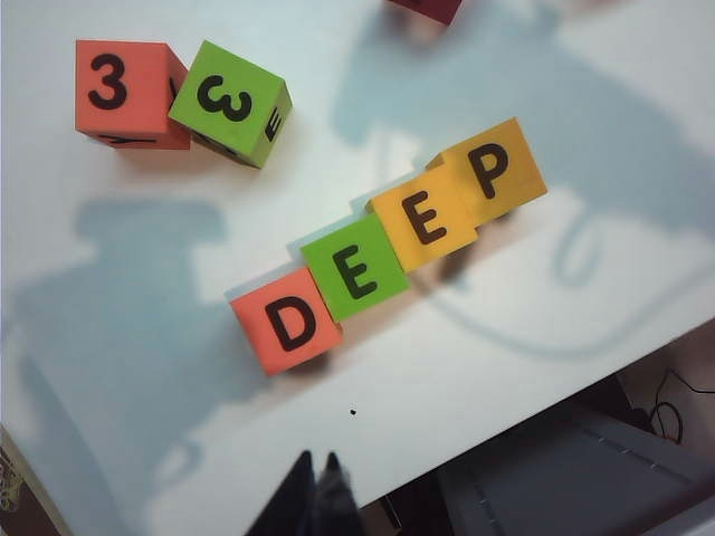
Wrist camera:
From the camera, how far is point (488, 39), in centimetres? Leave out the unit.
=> 35.1
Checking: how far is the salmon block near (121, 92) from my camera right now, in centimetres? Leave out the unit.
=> 28.9
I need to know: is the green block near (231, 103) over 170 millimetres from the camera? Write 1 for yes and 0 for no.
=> 1
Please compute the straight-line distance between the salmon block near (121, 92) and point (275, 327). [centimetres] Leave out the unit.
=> 16.0
